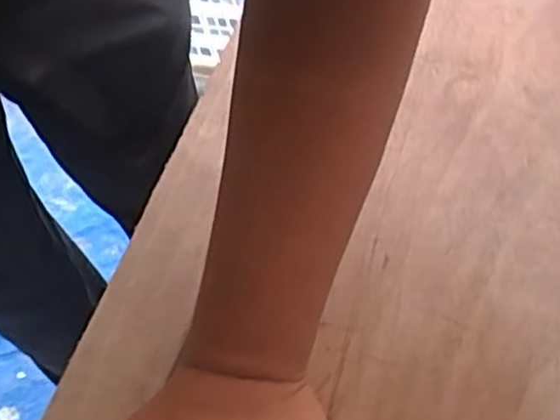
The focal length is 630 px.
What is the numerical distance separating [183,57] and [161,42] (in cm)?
2.3

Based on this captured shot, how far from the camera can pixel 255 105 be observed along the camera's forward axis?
0.30m

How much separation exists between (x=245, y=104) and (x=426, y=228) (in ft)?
0.44

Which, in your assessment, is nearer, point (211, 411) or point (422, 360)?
point (211, 411)

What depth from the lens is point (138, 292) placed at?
1.246 ft

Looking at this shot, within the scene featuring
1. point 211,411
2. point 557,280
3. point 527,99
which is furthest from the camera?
point 527,99

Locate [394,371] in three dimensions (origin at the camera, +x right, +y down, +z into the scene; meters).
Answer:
(0.060, 0.084, 0.323)

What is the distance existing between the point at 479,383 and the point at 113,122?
37.3 centimetres

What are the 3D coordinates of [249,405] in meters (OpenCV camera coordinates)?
(-0.012, 0.084, 0.277)

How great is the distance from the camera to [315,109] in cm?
27.8

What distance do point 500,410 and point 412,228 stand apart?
0.386 ft

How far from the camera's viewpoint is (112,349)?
14.25 inches

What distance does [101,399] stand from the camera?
0.35 meters

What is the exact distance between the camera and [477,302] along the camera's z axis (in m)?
0.34

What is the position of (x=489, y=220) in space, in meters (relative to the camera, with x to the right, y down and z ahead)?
(0.125, 0.006, 0.364)

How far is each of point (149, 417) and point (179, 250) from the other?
130 millimetres

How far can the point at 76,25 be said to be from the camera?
19.20 inches

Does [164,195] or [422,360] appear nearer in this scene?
[422,360]

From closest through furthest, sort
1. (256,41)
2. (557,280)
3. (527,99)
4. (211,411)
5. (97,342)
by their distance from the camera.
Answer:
(211,411) < (256,41) < (557,280) < (97,342) < (527,99)

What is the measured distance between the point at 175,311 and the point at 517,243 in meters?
0.20

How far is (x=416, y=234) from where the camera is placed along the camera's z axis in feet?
1.21

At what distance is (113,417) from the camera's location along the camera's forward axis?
13.38 inches

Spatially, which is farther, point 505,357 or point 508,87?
point 508,87
